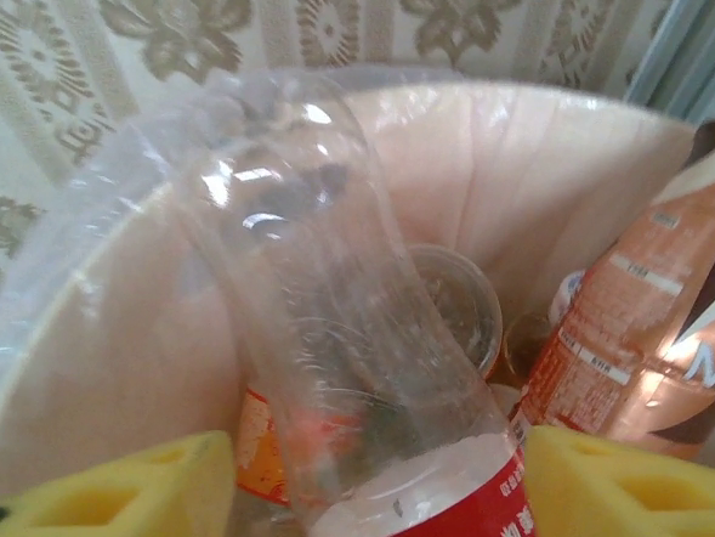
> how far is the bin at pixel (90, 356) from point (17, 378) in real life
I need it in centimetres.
2 cm
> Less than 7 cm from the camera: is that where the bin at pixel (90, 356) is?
nope
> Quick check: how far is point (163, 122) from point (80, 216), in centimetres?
4 cm
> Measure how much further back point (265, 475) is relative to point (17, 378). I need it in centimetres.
9 cm
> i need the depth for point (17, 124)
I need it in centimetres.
26 cm
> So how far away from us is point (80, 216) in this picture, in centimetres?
14 cm
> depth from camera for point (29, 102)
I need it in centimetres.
25 cm
